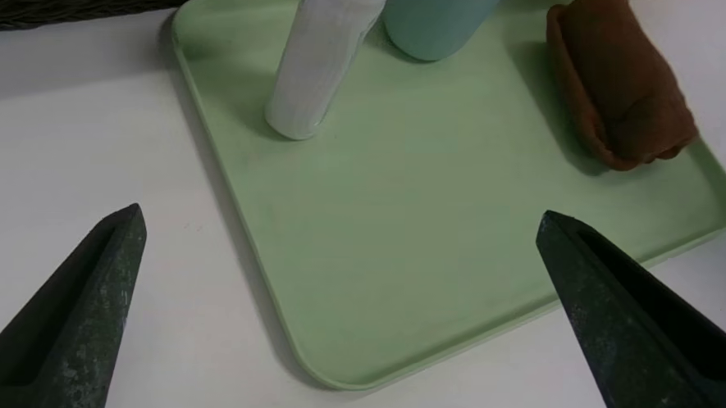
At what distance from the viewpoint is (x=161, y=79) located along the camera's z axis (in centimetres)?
32.5

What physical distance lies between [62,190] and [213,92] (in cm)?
11.0

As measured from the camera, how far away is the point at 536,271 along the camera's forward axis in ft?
1.162

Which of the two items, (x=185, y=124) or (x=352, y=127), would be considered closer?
(x=185, y=124)

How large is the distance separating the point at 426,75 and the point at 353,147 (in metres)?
0.093

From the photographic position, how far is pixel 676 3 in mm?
562

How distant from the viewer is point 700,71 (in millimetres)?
523

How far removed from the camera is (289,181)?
0.322 m

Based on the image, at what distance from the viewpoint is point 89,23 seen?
0.326 metres

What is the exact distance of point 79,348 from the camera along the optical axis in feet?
0.256

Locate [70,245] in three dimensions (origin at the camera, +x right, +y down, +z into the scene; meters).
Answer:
(-0.153, 0.021, 0.261)

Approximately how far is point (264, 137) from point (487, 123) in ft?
0.546

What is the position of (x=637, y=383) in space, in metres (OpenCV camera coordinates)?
(0.045, 0.030, 0.091)

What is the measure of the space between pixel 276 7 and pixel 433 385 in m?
0.275

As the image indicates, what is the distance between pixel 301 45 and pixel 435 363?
0.187 meters

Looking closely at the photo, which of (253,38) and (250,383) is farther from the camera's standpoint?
(253,38)

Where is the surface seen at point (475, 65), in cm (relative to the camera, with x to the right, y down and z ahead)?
(8.4, -10.4, 42.3)

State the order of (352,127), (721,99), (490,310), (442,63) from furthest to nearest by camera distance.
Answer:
1. (721,99)
2. (442,63)
3. (352,127)
4. (490,310)

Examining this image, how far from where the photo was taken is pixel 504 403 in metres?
0.306

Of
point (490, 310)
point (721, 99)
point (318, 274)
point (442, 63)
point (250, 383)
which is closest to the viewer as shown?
point (250, 383)

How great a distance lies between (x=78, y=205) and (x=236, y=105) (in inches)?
4.52

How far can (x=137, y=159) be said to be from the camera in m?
0.296

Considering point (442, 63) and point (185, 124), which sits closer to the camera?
point (185, 124)
